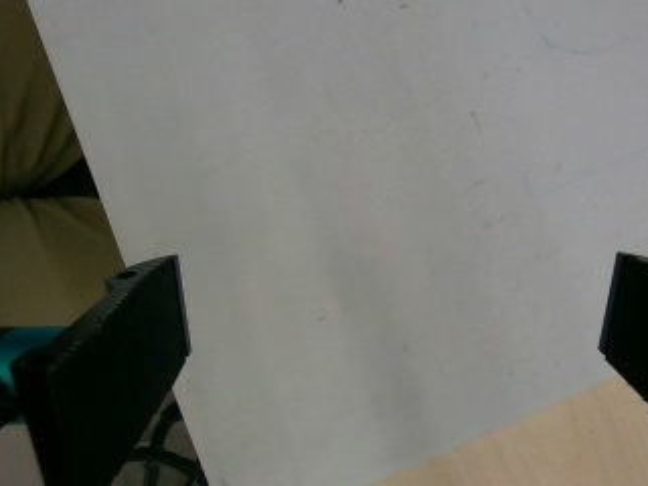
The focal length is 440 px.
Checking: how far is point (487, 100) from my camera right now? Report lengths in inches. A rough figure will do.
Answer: 11 inches.
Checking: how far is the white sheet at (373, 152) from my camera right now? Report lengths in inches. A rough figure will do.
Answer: 11 inches.
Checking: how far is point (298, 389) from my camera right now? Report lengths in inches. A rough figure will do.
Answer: 11 inches.
